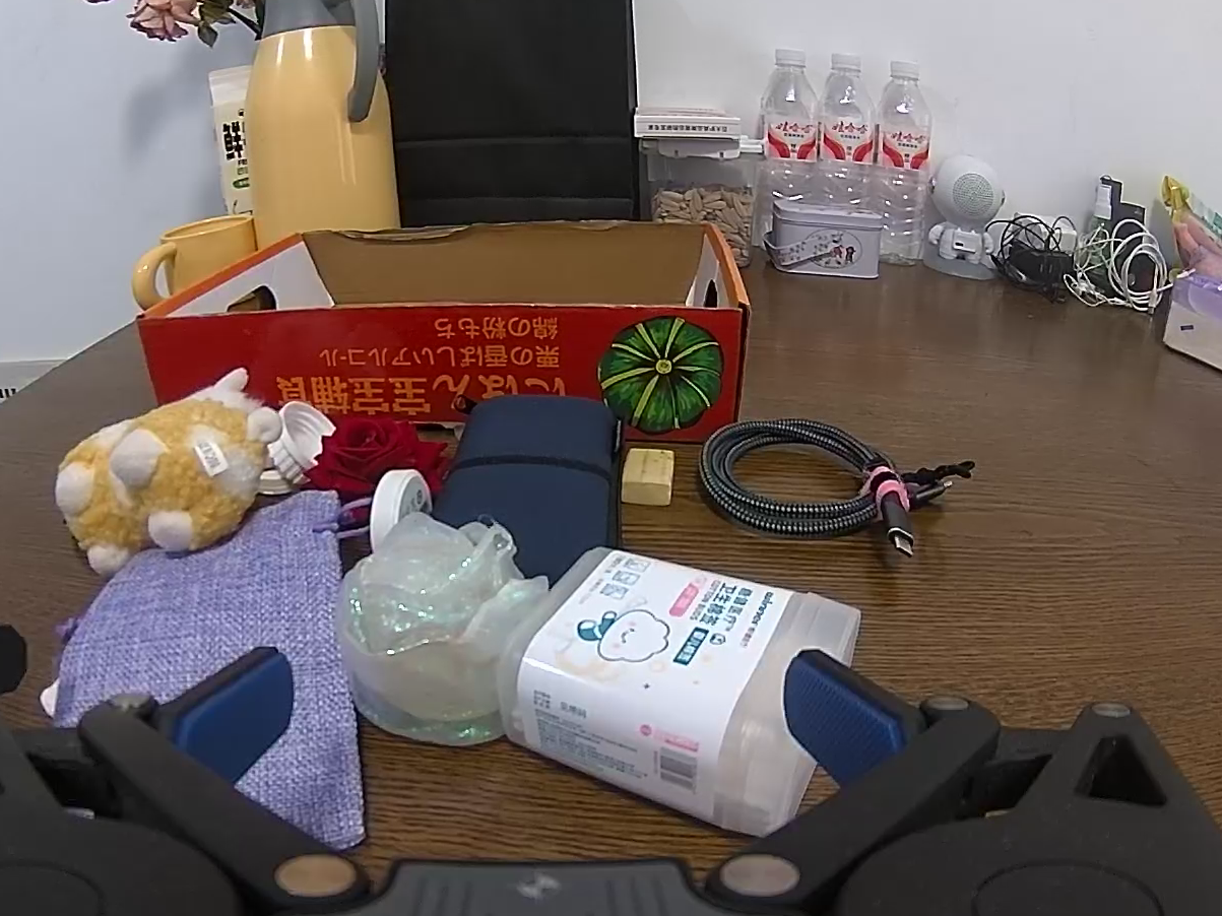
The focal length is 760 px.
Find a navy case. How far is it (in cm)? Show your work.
Pixel: (536, 460)
Edge pixels: (443, 487), (619, 490)
Apparent span = sqrt((619 - 443)**2 + (490 - 487)**2) = 176 px
Physical span ~ 6.8 cm
Distance = focal length * physical span / apparent span = 760 * 6.8 / 176 = 29.4 cm
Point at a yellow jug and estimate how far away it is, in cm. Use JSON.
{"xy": [316, 97], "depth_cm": 57.9}
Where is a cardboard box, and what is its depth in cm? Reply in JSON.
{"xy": [406, 323], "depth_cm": 35.8}
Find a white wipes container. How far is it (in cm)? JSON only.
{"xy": [643, 675], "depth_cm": 17.7}
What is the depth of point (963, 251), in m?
0.716
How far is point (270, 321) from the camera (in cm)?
36.6
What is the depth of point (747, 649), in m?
0.180
